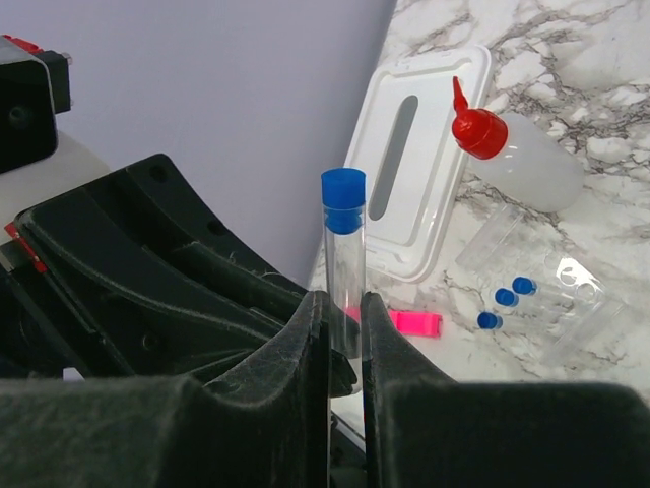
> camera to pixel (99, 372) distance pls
About 0.169 meters from the camera.
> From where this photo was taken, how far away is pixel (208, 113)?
0.613 meters.
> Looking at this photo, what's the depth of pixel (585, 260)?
About 0.359 meters.
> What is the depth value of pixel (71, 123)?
Its depth is about 0.535 meters.
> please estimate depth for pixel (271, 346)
It's 0.098 meters away.
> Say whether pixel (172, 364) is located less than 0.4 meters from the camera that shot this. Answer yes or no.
Yes
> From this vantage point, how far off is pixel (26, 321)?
Approximately 0.216 meters.
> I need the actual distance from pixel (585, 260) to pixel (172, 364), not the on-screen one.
They're about 0.339 meters apart.
